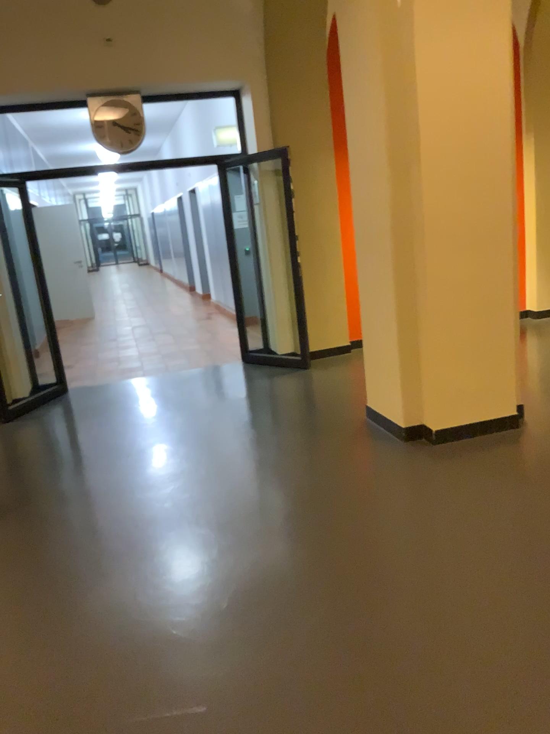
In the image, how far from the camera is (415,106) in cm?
321

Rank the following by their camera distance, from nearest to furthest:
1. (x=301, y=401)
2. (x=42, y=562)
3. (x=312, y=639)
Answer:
(x=312, y=639) → (x=42, y=562) → (x=301, y=401)

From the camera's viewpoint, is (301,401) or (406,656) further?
(301,401)

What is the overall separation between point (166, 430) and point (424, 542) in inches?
91.3

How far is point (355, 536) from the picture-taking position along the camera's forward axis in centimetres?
272

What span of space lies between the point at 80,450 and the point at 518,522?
112 inches

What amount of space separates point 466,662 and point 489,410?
6.56ft

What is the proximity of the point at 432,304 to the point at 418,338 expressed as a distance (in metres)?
0.22

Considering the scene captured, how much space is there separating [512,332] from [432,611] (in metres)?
2.00

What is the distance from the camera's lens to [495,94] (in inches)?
131

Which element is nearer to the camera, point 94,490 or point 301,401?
point 94,490

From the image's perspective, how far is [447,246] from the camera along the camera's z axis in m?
3.41

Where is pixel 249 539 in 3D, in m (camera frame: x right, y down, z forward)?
(-0.11, 0.82, 2.80)

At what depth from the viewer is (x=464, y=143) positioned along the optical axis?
3320 mm

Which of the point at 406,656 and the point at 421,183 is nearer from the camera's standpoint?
the point at 406,656

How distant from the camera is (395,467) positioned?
11.1 feet

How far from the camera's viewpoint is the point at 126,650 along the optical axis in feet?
7.02

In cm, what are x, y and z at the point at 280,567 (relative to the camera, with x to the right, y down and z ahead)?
(3, 86, 254)

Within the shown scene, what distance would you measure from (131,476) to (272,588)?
1543 millimetres

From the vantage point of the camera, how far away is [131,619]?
231 cm

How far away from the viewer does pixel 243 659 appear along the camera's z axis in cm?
204

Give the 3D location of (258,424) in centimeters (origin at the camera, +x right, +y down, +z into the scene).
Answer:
(-11, 46, 435)

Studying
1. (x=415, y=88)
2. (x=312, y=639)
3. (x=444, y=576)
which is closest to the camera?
(x=312, y=639)
